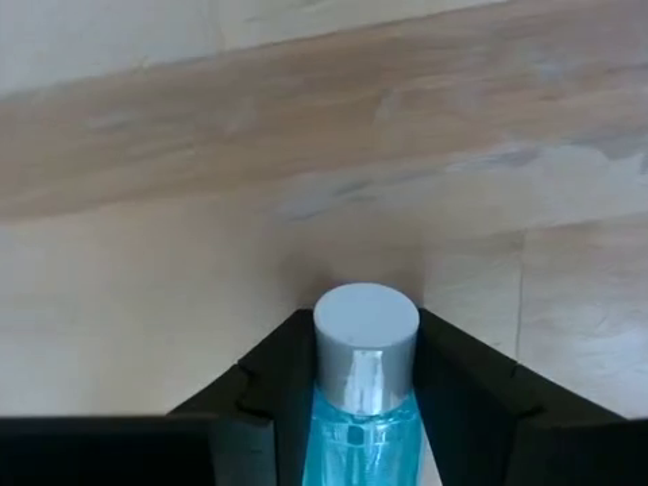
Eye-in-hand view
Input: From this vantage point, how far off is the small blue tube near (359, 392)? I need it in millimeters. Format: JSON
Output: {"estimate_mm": 93}
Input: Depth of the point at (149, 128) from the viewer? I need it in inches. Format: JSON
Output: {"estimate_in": 3.2}
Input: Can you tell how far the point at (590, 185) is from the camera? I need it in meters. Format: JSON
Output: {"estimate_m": 0.086}
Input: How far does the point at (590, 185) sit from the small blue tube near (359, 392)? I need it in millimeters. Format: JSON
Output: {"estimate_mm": 63}
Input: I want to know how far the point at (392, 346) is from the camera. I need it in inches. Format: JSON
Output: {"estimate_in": 3.6}
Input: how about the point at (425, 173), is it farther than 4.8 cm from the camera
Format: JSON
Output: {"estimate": true}
